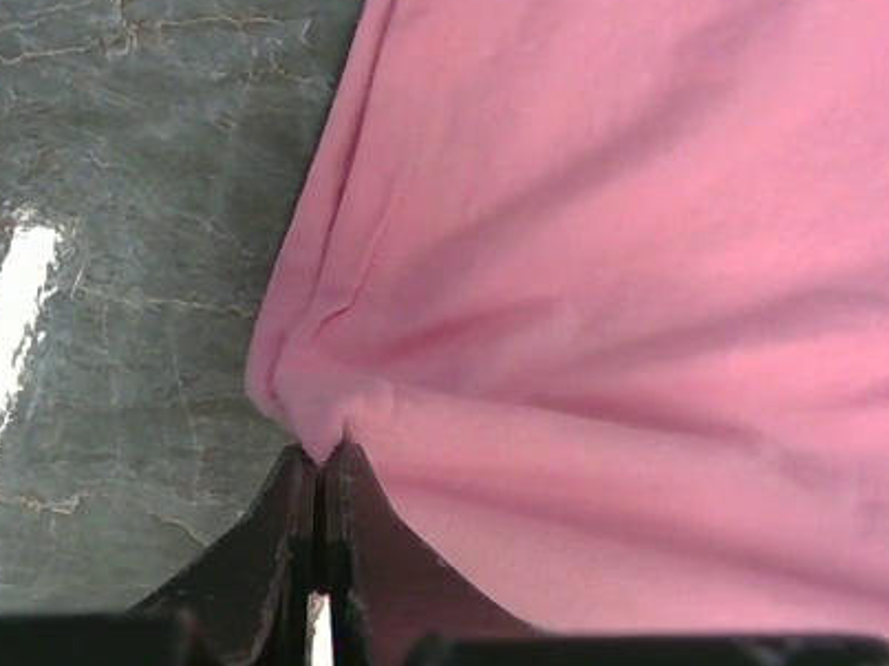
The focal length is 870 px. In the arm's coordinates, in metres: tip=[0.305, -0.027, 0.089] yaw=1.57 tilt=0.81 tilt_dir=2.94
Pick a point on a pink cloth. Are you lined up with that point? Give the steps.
Pink cloth: pixel (651, 278)
Where the gripper would land if lowered straight down: (266, 403)
Offset right in the picture ≈ 0.108 m
Offset up in the picture ≈ 0.032 m
Picture right, in the arm's axes = (cos(yaw), sin(yaw)) = (cos(1.57), sin(1.57)) = (0.001, 1.000)
Picture up, in the arm's axes = (-sin(yaw), cos(yaw)) = (-1.000, 0.001)
Move = offset right × picture right + offset up × picture up = 0.108 × (0.001, 1.000) + 0.032 × (-1.000, 0.001) = (-0.032, 0.108) m
Target = tip + move = (0.305, -0.027) + (-0.032, 0.108) = (0.273, 0.081) m
Distance to move = √((-0.032)² + 0.108²) = 0.113 m
Lined up (within 0.02 m)? 0.113 ≥ 0.02, so no
